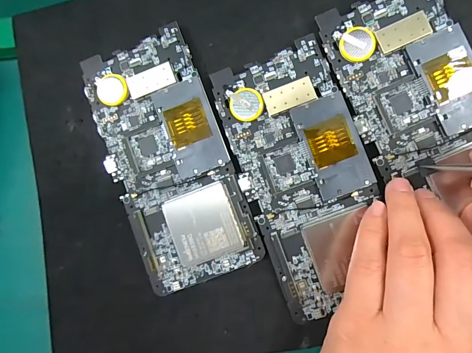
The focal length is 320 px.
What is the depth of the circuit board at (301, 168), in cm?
18.7
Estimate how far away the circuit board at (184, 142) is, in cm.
19.7
